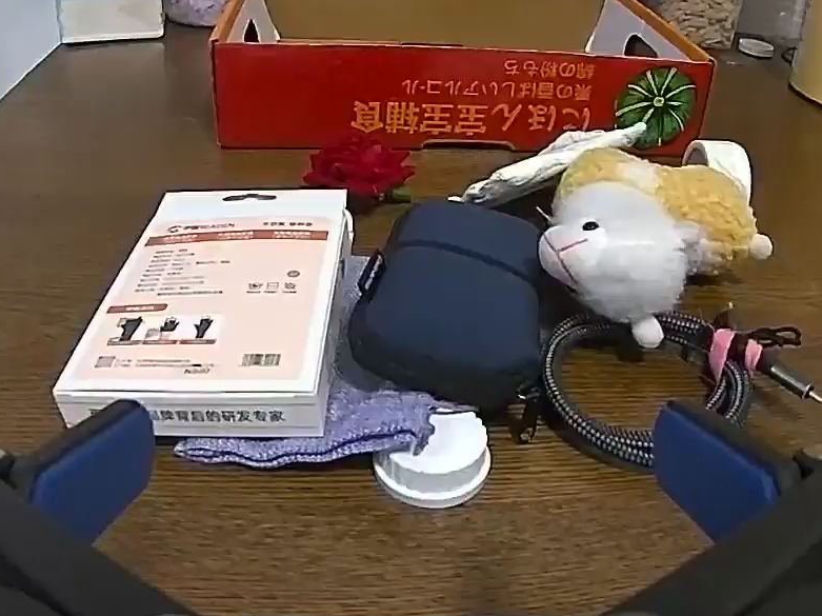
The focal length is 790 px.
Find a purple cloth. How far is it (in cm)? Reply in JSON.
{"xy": [366, 420], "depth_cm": 25.3}
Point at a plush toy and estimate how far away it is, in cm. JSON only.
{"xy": [635, 225], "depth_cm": 30.8}
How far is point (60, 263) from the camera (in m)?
0.364
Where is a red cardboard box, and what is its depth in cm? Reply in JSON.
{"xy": [314, 59], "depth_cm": 46.0}
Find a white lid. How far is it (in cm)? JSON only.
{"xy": [437, 477], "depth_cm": 24.6}
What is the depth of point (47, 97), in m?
0.562
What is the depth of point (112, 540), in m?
0.228
